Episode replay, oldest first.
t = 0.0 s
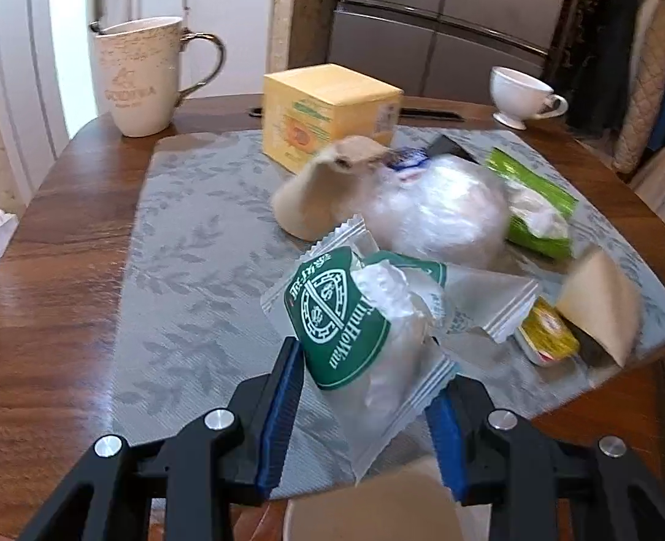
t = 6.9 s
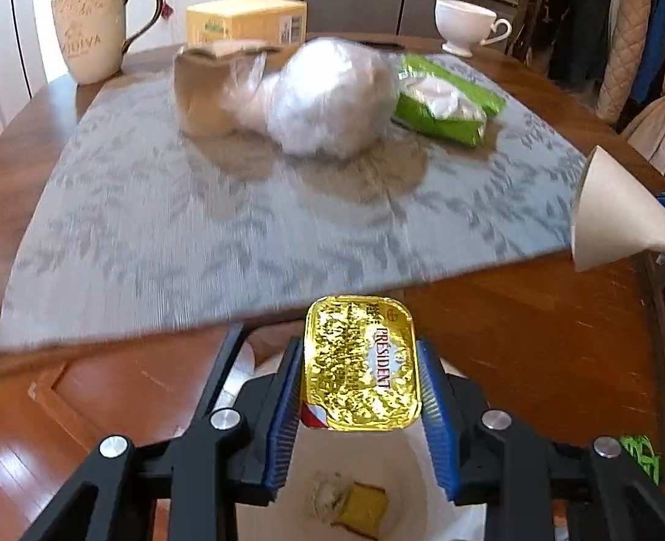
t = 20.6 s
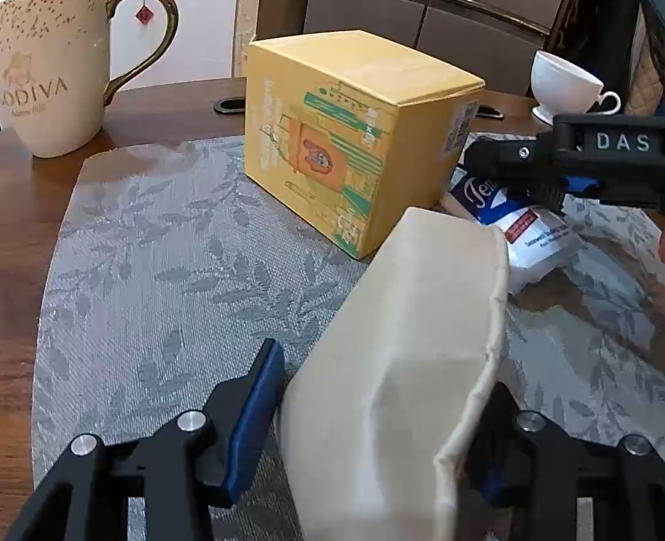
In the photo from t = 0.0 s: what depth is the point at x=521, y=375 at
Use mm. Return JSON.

{"value_mm": 182}

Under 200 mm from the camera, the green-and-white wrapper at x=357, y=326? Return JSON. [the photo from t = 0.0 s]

{"value": true}

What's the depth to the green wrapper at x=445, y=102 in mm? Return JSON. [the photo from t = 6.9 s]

{"value_mm": 231}

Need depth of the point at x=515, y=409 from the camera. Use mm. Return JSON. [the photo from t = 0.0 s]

{"value_mm": 167}

